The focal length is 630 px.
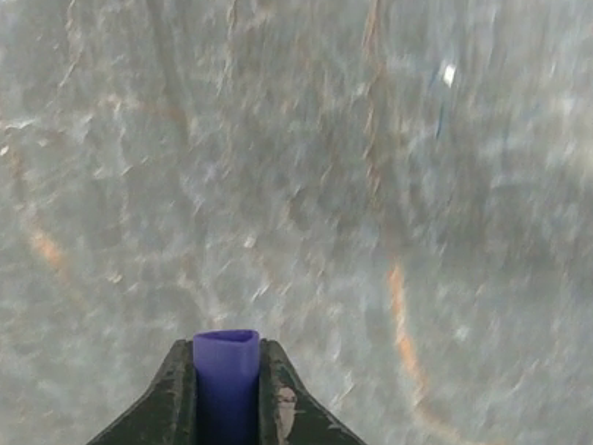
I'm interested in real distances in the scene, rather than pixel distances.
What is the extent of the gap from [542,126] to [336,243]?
0.299ft

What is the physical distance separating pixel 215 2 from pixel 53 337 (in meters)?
0.19

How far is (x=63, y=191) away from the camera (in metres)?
0.29

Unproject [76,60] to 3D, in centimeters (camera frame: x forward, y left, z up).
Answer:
(27.0, 9.5, 6.9)

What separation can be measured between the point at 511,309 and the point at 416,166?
0.07 meters

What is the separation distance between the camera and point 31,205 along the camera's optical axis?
297mm

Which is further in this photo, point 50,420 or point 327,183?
point 50,420

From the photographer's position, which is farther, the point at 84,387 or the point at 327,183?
the point at 84,387

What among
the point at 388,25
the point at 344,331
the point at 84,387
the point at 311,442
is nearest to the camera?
the point at 311,442

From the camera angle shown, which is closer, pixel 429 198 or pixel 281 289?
pixel 429 198

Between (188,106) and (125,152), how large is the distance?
0.122ft

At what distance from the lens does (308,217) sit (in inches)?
10.78

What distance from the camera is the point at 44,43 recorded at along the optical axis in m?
0.27

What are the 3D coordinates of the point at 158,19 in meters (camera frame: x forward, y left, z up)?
(0.259, 0.056, 0.082)

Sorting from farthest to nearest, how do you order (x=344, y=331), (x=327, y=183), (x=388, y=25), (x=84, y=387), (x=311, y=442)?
(x=84, y=387) > (x=344, y=331) > (x=327, y=183) > (x=388, y=25) > (x=311, y=442)

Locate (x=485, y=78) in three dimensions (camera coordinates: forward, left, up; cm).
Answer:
(24.5, -6.9, 5.2)

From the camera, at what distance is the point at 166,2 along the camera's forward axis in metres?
0.26

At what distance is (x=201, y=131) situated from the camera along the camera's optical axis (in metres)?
0.27

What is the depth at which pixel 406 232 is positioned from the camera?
0.27 metres

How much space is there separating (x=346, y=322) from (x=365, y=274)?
0.03 m

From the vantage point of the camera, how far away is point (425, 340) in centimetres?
28.2

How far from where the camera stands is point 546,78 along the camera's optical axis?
0.792 feet

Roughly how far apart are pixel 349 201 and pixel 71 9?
14.1cm
